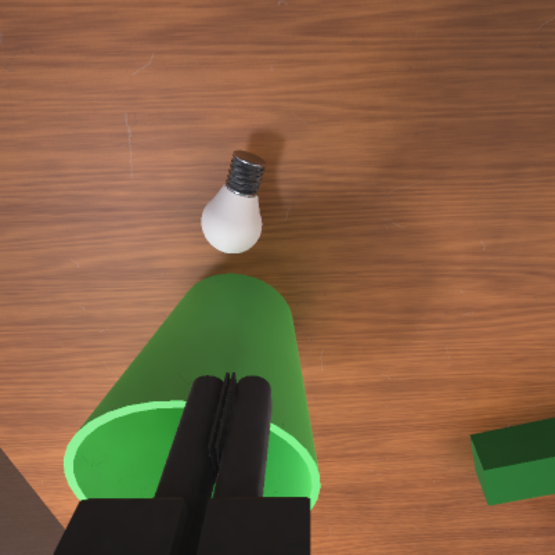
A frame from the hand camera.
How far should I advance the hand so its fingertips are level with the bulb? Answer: Approx. 8 centimetres
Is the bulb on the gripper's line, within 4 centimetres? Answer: Yes
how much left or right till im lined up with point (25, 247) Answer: Left: 12 centimetres
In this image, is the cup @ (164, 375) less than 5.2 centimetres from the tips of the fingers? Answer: Yes
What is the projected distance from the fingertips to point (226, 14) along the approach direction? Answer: Approx. 10 centimetres
